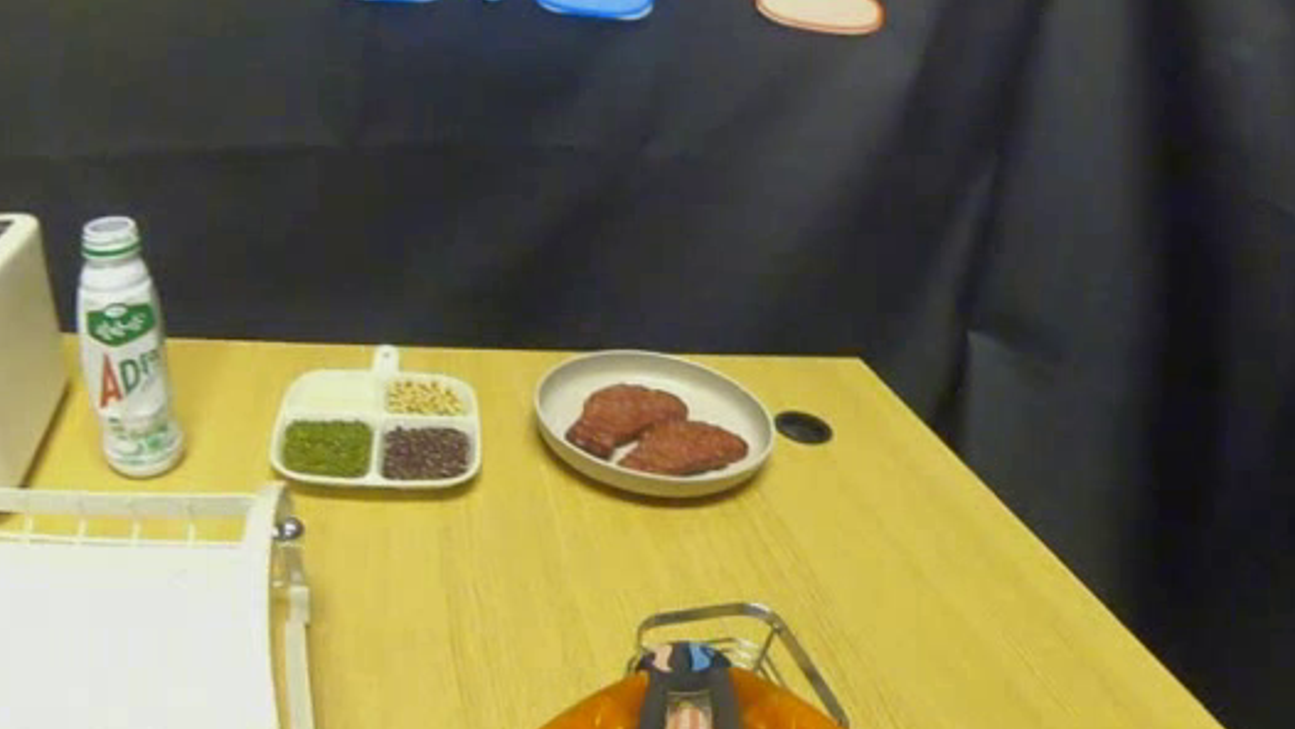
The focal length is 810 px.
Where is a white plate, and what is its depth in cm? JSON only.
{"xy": [717, 397], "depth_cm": 69.0}
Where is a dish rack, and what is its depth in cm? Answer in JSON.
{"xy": [50, 644], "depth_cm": 29.7}
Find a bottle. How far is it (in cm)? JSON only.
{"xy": [116, 286], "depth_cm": 38.7}
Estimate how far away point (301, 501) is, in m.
0.496
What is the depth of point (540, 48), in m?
0.798
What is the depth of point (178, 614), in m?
0.352
